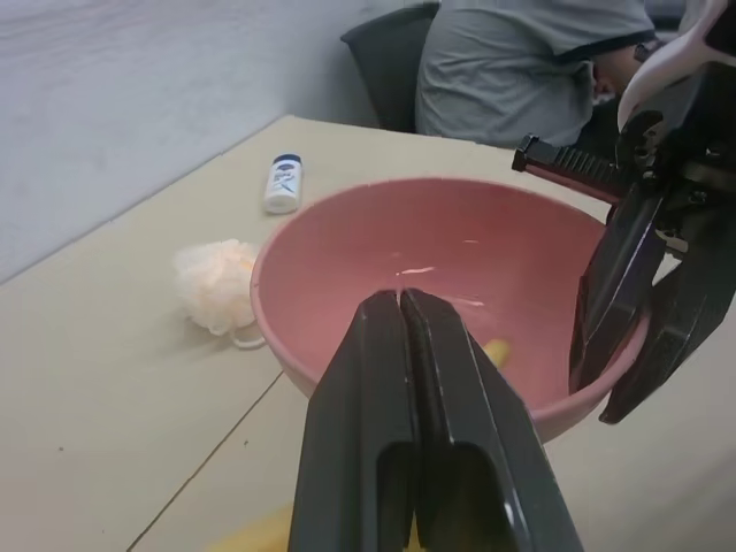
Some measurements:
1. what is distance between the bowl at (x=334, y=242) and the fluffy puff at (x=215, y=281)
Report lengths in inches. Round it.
I'd say 9 inches.
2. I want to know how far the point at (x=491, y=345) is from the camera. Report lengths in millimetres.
Looks like 197 millimetres.
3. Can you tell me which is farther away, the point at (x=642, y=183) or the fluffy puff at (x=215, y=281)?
It would be the fluffy puff at (x=215, y=281).
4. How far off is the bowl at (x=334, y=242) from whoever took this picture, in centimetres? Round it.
I'd say 20 centimetres.
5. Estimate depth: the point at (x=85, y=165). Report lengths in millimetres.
It's about 554 millimetres away.
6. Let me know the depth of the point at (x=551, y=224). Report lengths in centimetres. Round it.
Estimated at 19 centimetres.
